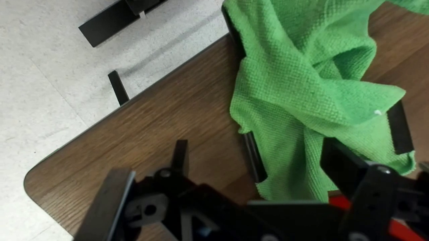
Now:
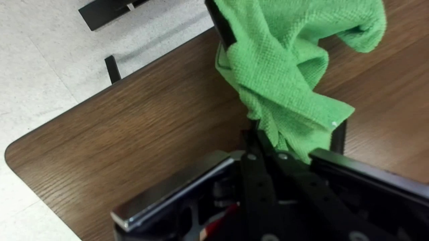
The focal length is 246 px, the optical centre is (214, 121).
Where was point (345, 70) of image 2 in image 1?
[386, 60]
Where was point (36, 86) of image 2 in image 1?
[40, 108]
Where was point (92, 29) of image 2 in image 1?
[93, 46]
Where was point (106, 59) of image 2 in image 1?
[109, 75]
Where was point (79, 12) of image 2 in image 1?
[79, 29]
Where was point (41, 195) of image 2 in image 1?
[65, 225]
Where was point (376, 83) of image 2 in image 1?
[419, 71]
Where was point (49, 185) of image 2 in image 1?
[74, 213]
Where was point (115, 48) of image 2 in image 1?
[117, 62]
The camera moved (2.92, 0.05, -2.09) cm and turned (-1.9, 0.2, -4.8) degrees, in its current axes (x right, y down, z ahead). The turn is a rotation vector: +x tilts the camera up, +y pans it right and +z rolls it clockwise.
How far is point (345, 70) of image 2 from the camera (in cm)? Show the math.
Match in image 1: (386, 60)
Lens distortion: small
Corrected for the turn = (386, 60) rotated by (1.9, -0.2, 4.8) degrees = (391, 66)
Disparity in x = 391 - 345 = 46 px
Pixels from centre = 391 - 214 = 177 px
Depth = (focal length · move right - pixels from centre · move ahead) / disparity = (246 · 2.92 - 177 · (-2.09)) / 46 = (718.32 - (-369.93)) / 46 = 1088.25 / 46 = 23.7 cm
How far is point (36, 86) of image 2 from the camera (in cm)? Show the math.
Match in image 1: (40, 108)
Lens distortion: small
Corrected for the turn = (40, 108) rotated by (1.9, -0.2, 4.8) degrees = (40, 85)
Disparity in x = 40 - 36 = 4 px, too small to triangulate
Depth by eye ≈ 83.0 cm
